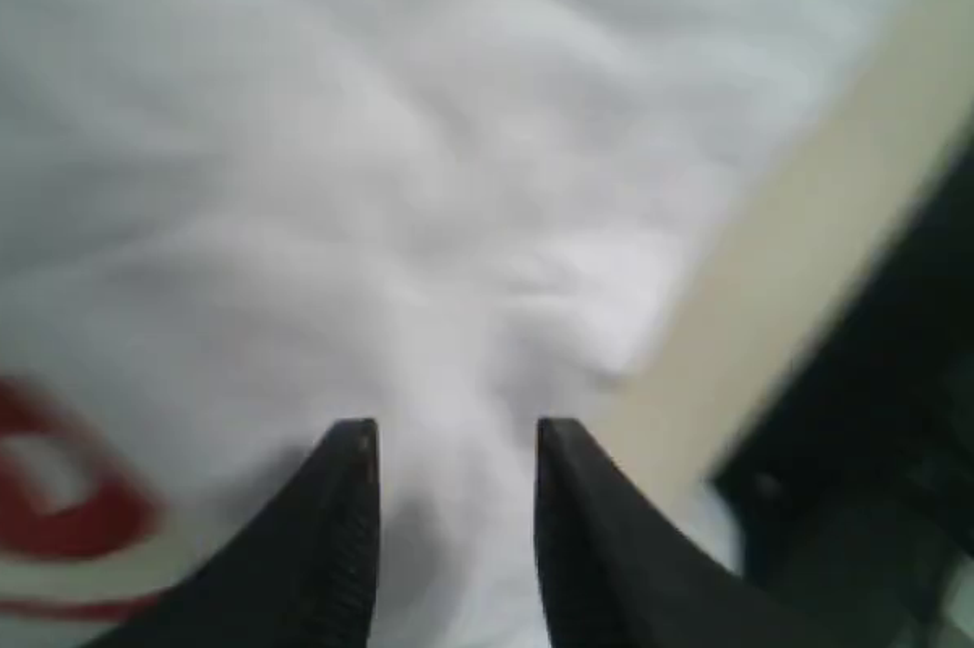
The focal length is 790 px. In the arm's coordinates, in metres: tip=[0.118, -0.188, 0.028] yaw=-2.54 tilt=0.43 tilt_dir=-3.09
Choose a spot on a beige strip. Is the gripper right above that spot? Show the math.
Beige strip: at (796, 271)
Where the gripper would land: (381, 319)
Gap right in the image ≈ 0.111 m
Gap up in the image ≈ -0.020 m (measured in the arm's xy plane; from this camera angle, the point appears above the landing spot)
Image right, in the arm's axes = (cos(yaw), sin(yaw)) = (cos(-2.54), sin(-2.54)) = (-0.824, -0.566)
Image up, in the arm's axes = (-sin(yaw), cos(yaw)) = (0.566, -0.824)
Move = gap right * image right + gap up * image up = 0.111 * (-0.824, -0.566) + (-0.020) * (0.566, -0.824) = (-0.103, -0.046) m
Target = tip + move = (0.118, -0.188) + (-0.103, -0.046) = (0.015, -0.234) m
Length of the move = sqrt((-0.103)^2 + (-0.046)^2) = 0.113 m
Lined up (within 0.02 m)? 0.113 >= 0.02, so no
